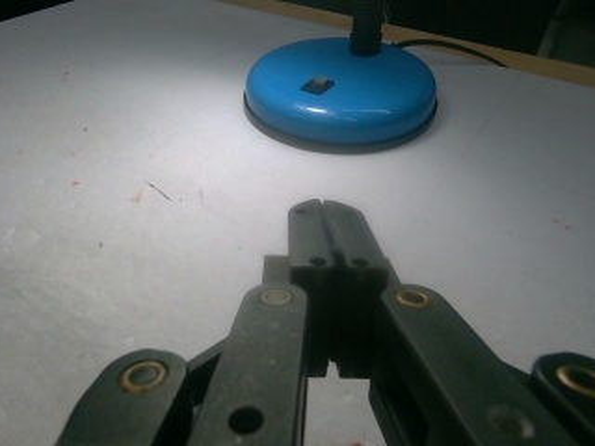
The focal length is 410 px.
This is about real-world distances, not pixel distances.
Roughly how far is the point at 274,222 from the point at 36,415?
5.09 inches

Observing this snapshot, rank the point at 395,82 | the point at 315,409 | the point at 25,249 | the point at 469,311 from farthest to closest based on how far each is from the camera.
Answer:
the point at 395,82 > the point at 25,249 > the point at 469,311 > the point at 315,409

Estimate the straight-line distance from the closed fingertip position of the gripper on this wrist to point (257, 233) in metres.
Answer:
0.10

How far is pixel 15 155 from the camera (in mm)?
260

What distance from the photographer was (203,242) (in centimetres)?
20.3

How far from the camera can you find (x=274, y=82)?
28.0 cm

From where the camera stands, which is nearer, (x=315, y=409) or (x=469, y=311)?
(x=315, y=409)

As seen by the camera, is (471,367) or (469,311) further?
(469,311)

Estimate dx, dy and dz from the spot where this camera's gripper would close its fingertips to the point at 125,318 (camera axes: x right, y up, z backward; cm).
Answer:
(-8.0, -3.4, -5.8)

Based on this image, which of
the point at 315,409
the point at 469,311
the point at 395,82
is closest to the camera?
the point at 315,409

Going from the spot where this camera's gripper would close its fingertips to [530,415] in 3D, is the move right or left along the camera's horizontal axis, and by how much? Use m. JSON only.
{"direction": "right", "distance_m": 0.021}

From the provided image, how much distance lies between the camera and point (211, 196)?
0.23 metres

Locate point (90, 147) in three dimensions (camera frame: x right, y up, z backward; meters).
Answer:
(-0.138, 0.050, -0.266)

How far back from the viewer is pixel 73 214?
21.8cm

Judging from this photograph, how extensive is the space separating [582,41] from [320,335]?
171.5cm

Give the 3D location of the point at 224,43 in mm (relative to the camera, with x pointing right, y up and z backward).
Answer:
(-73, 178, -398)

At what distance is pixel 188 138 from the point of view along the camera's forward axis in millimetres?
274

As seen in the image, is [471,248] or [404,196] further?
[404,196]

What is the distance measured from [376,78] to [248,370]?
0.27 meters

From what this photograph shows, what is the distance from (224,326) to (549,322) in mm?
136

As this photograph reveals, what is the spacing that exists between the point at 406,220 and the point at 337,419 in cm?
11.1

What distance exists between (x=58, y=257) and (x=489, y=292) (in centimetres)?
20.5

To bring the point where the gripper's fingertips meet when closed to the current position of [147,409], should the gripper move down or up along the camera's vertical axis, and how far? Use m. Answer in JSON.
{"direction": "down", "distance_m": 0.017}

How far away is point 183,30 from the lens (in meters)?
0.43

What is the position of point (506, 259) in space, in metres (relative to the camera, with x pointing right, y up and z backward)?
(0.101, -0.017, -0.196)

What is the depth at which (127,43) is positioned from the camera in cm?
39.9

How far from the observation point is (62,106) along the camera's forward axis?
306mm
